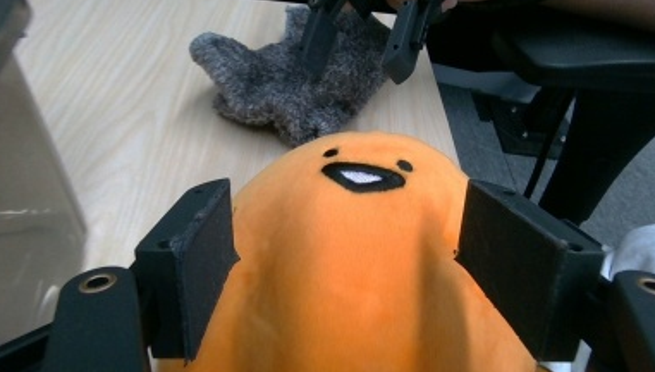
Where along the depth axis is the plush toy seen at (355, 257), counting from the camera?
Roughly 0.087 metres.
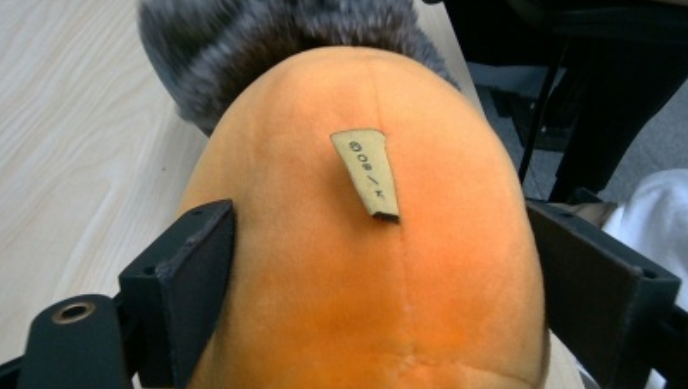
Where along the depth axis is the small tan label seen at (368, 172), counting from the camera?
Roughly 0.071 metres.
